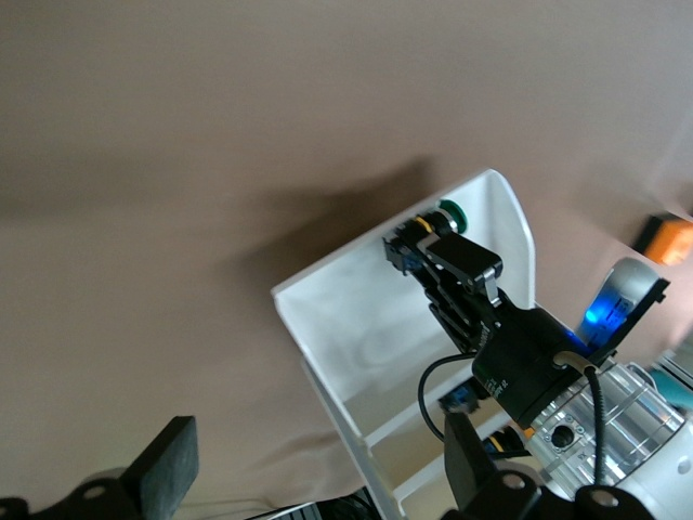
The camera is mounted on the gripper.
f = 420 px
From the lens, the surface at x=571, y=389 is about 29 cm away.
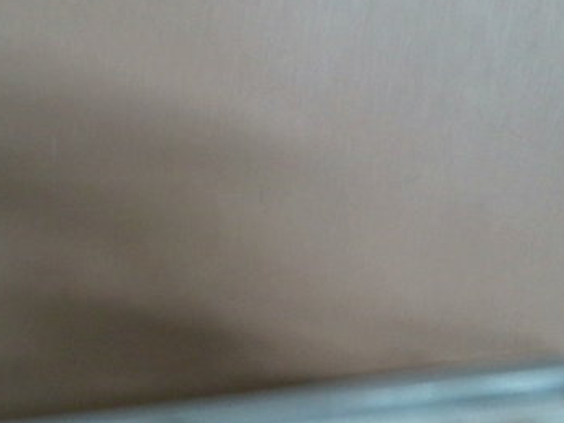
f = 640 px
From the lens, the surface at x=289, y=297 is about 22 cm away.
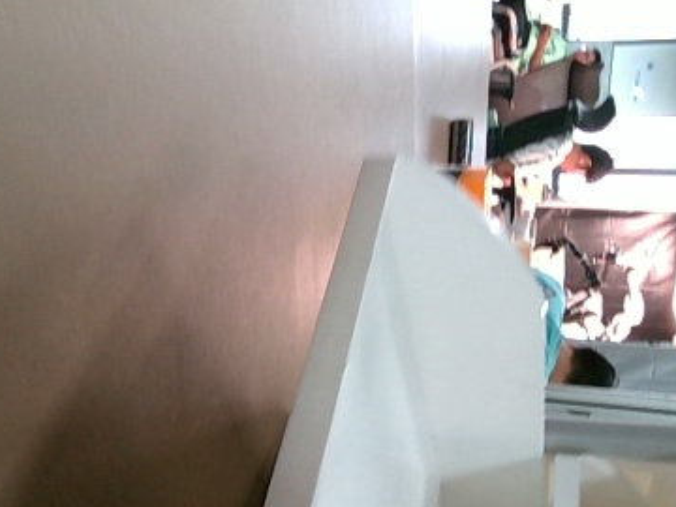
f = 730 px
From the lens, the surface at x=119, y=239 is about 24 cm away.
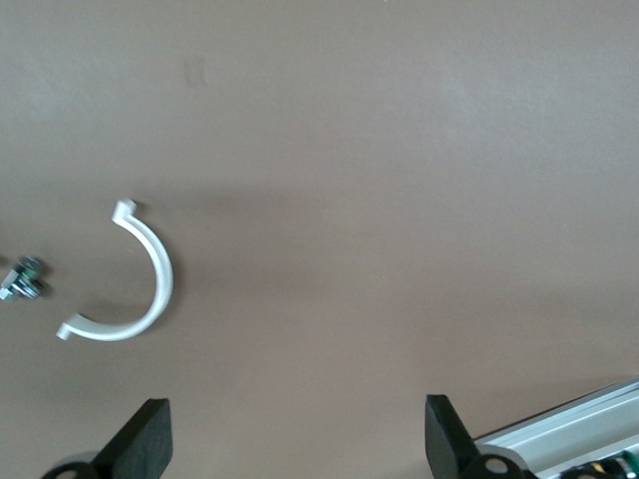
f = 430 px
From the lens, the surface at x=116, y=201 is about 51 cm away.
